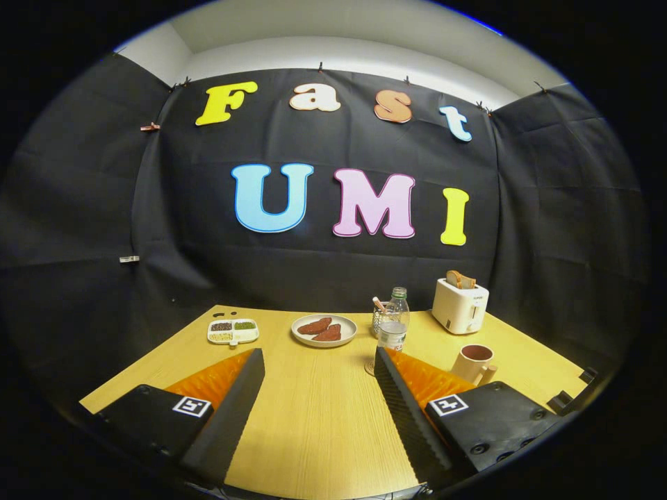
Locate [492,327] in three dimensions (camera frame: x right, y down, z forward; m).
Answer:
(0.593, 0.316, 0.641)

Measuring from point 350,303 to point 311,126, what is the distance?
0.89m

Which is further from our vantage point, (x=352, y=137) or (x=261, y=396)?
(x=352, y=137)

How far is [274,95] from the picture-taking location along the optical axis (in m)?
0.83

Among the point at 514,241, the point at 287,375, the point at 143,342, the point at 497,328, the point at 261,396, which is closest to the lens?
the point at 261,396

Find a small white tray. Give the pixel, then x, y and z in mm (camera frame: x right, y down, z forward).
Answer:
(233,332), at (-279, 262, 553)

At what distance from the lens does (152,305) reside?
732mm

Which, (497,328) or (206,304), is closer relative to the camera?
(497,328)

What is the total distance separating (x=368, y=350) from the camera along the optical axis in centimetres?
54.2

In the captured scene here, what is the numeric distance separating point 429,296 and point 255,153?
3.427 feet

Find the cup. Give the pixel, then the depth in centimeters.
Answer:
[474, 363], 32.1 centimeters

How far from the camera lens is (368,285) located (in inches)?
35.73

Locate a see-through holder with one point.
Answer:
[380,318]

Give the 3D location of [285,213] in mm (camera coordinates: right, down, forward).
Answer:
(-178, -159, 838)

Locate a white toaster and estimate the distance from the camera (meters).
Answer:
[460, 305], 0.607 meters

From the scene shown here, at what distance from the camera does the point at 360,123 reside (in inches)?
35.30

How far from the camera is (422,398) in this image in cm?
7.3

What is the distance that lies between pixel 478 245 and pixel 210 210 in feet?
4.23

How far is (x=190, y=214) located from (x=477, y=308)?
1111mm

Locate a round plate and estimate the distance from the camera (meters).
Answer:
(324,330), 0.659 meters

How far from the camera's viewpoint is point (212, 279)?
2.709ft

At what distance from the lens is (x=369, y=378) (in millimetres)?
410
